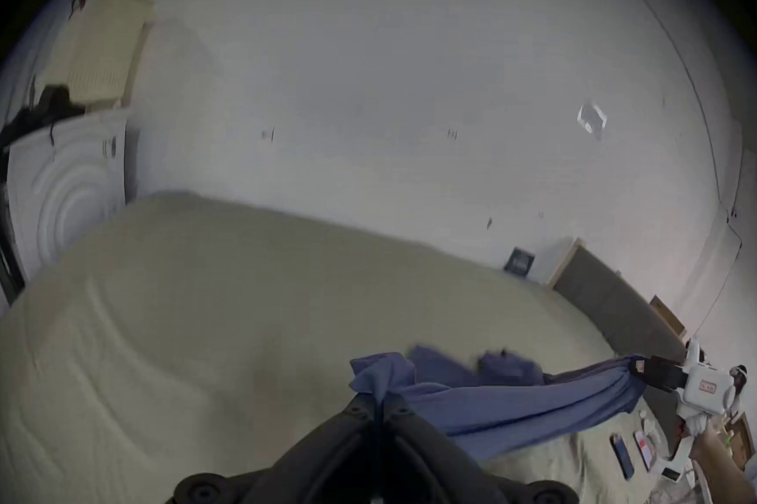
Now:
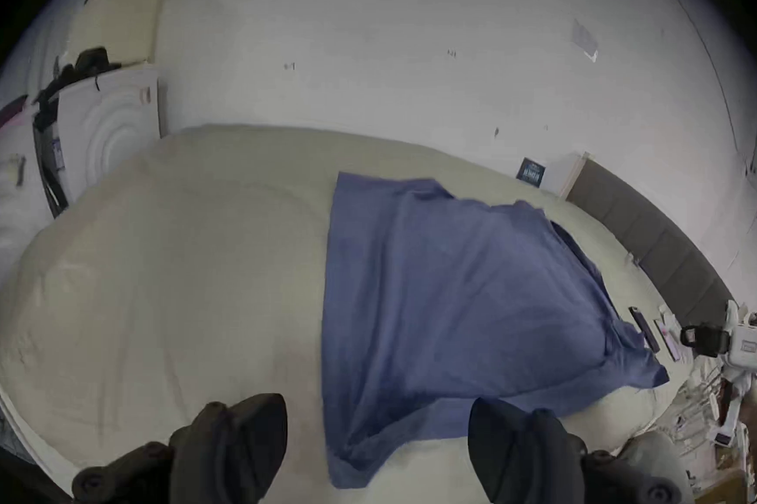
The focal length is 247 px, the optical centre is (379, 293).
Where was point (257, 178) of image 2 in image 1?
[202, 342]
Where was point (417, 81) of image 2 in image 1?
[410, 164]
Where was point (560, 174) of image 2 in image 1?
[549, 262]
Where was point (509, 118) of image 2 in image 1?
[504, 207]
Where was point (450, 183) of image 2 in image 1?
[441, 318]
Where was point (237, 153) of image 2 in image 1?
[187, 267]
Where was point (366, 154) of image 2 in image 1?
[344, 274]
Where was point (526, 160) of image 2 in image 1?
[516, 249]
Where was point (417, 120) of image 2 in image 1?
[406, 209]
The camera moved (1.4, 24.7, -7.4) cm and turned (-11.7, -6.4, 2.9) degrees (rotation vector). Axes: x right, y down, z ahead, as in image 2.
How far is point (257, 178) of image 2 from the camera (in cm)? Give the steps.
Match in image 1: (202, 342)
Lens distortion: too large to triangulate
Estimated depth ≈ 41.6 cm
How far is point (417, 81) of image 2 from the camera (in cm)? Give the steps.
Match in image 1: (410, 164)
Lens distortion: too large to triangulate
Estimated depth ≈ 78.8 cm
